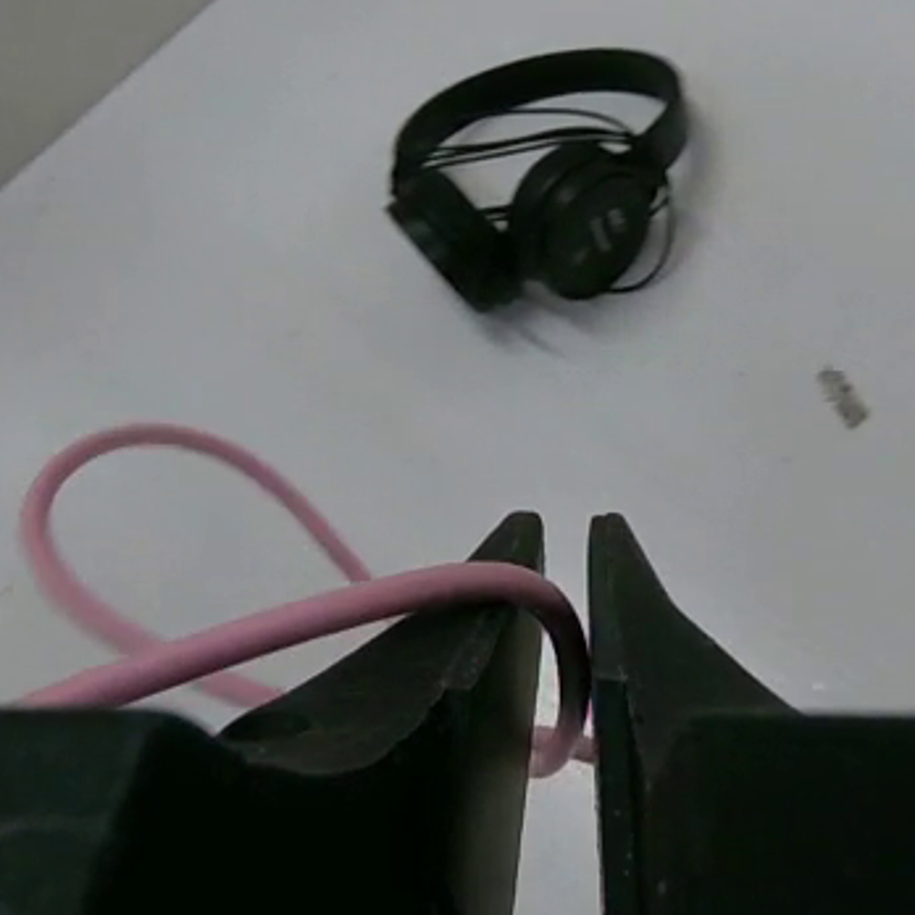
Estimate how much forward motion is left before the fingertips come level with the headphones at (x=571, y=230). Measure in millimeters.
263
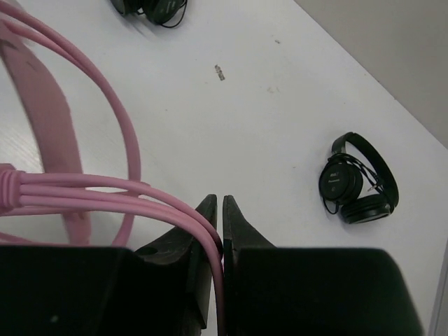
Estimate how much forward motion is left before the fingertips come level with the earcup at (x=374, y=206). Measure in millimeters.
141
